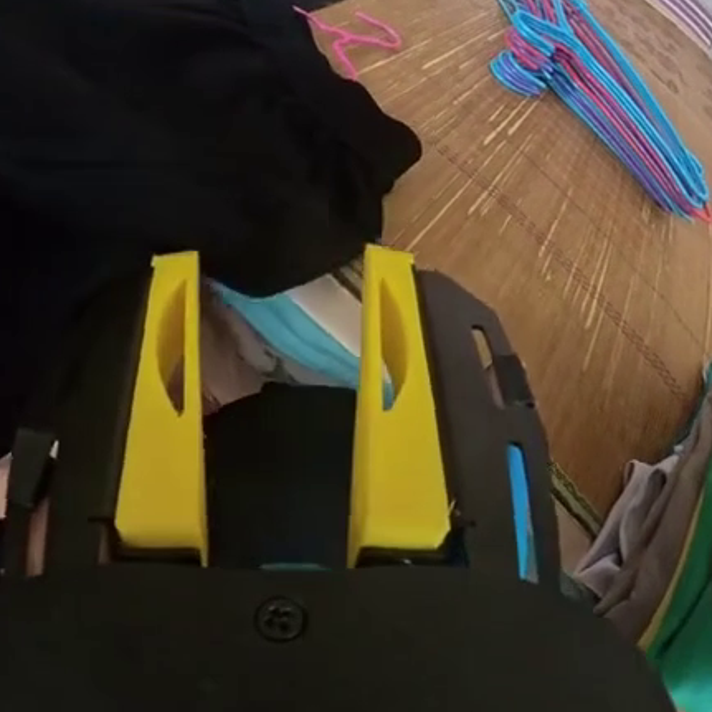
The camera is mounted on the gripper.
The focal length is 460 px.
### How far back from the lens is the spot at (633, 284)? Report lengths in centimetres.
Approx. 43.3 cm

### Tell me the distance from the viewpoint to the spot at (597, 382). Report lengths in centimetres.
Approx. 36.2 cm

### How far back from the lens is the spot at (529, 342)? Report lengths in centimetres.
Approx. 34.3 cm

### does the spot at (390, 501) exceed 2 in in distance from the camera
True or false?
True

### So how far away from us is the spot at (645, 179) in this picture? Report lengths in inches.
Approx. 20.1 in

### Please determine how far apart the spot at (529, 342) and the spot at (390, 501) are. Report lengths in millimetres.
Approx. 302 mm

